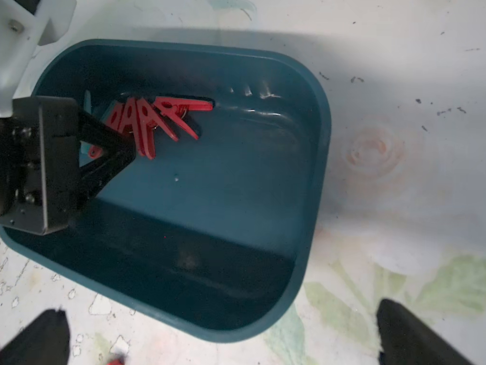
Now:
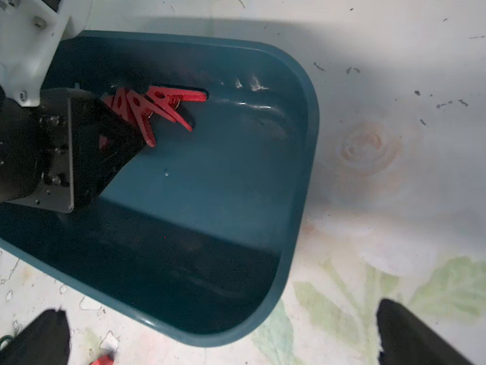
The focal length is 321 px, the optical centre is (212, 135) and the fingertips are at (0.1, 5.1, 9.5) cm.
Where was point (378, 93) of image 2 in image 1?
[381, 100]
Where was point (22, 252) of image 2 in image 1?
[36, 254]
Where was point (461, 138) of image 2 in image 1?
[461, 143]
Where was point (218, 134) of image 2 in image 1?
[227, 141]
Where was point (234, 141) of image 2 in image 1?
[244, 147]
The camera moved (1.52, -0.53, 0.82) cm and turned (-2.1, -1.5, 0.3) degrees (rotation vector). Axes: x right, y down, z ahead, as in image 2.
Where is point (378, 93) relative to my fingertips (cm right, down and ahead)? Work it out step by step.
Same point in image 1: (381, 100)
Lens distortion: small
With the camera's turn undone = (381, 100) rotated by (2.1, 1.5, -0.3) degrees = (393, 87)
Parallax in x = 393 - 378 = 15 px
Pixels from centre = 393 - 212 = 181 px
Depth = (focal length * move right - pixels from centre * move ahead) / parallax = (321 * 1.52 - 181 * 0.82) / 15 = (487.92 - 148.42) / 15 = 339.5 / 15 = 22.6 cm
Right of the camera: about 11.6 cm
Down from the camera: about -2.8 cm
From the fingertips = (right, down, depth) - fingertips = (11.6, -2.8, 22.6) - (0.1, 5.1, 9.5) = (11.5, -7.9, 13.1) cm
Between the fingers? no
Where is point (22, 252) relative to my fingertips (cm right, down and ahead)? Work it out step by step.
Same point in image 1: (36, 254)
Lens distortion: small
With the camera's turn undone = (36, 254) rotated by (2.1, 1.5, -0.3) degrees = (49, 240)
Parallax in x = 49 - 22 = 27 px
Pixels from centre = 49 - 212 = -163 px
Depth = (focal length * move right - pixels from centre * move ahead) / parallax = (321 * 1.52 - (-163) * 0.82) / 27 = (487.92 - (-133.66)) / 27 = 621.58 / 27 = 23.0 cm
Right of the camera: about -13.7 cm
Down from the camera: about 7.8 cm
From the fingertips = (right, down, depth) - fingertips = (-13.7, 7.8, 23.0) - (0.1, 5.1, 9.5) = (-13.8, 2.7, 13.5) cm
Between the fingers? no
